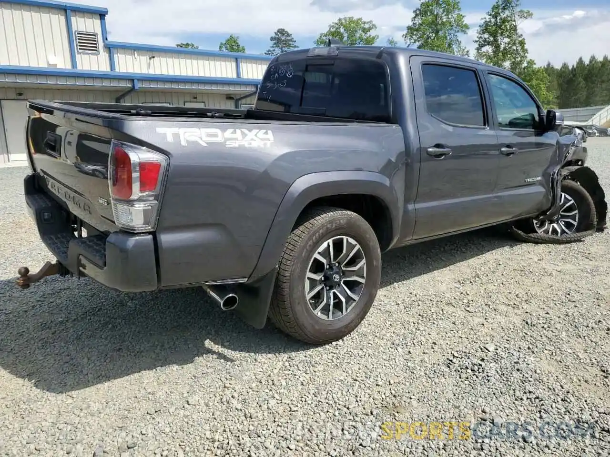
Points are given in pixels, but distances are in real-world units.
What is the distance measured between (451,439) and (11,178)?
42.4 ft

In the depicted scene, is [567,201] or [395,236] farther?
[567,201]

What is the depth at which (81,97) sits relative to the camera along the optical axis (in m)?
17.0

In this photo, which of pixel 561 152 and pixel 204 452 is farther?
pixel 561 152

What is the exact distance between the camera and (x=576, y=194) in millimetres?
5914

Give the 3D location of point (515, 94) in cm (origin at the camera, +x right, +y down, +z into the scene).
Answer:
(206, -131, 486)

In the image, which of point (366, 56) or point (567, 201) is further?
point (567, 201)

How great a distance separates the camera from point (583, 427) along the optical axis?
2.51m

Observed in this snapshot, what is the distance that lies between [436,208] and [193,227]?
7.02 ft

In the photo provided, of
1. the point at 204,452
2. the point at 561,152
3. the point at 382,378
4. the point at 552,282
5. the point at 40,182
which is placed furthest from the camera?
the point at 561,152

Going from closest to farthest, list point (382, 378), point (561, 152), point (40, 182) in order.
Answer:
point (382, 378) < point (40, 182) < point (561, 152)

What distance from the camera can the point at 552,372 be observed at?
9.84ft

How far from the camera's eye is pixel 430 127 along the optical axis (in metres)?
3.81

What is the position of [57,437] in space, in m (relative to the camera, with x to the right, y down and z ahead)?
(-1.21, 1.02, 2.44)

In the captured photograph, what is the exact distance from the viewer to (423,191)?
3846 millimetres

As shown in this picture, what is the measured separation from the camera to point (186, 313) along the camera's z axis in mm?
3787

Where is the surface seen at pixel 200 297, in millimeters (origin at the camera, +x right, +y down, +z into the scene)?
(-859, 569, 4086)

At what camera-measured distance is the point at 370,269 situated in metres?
3.48

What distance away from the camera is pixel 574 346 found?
10.9 ft

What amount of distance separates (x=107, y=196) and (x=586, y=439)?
2.68m

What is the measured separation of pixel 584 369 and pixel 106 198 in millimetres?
2961

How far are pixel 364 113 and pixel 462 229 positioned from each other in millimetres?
1445

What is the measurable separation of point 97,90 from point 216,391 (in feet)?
56.1
